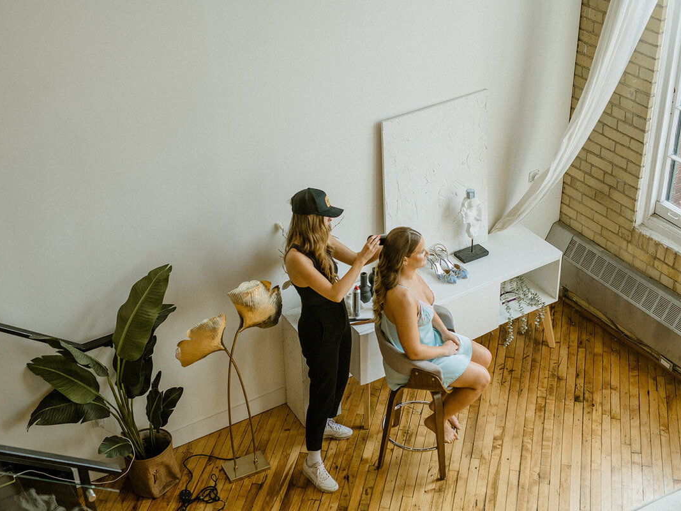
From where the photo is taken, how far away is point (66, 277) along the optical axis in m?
3.63

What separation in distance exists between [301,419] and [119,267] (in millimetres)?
1571

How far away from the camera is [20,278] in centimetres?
351

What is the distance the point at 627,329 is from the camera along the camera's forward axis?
5.09 m

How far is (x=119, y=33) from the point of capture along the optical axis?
327cm

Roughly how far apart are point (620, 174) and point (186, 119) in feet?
9.64

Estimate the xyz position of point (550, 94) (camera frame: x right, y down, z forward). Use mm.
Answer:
(1411, -1083, 4874)

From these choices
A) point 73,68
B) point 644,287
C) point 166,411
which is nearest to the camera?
point 73,68

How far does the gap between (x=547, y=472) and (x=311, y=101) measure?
249cm

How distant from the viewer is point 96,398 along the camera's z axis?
3696mm

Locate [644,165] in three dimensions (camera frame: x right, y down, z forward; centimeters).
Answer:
(196, -58, 468)

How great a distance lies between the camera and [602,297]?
205 inches

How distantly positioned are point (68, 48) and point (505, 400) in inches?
130

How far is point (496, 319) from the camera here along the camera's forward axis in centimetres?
482

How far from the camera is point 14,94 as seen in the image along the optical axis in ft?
10.4

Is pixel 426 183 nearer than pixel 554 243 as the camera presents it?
Yes

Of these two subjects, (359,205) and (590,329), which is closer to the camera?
(359,205)

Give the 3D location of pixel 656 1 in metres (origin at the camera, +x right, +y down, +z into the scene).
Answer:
(1.80, -1.44, 4.13)

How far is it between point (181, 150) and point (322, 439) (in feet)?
5.98

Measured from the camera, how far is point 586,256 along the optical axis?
17.5 ft

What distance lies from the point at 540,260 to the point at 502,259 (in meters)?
0.25

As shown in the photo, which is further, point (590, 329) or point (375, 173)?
point (590, 329)

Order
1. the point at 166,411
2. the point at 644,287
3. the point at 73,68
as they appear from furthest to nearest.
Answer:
the point at 644,287 > the point at 166,411 > the point at 73,68
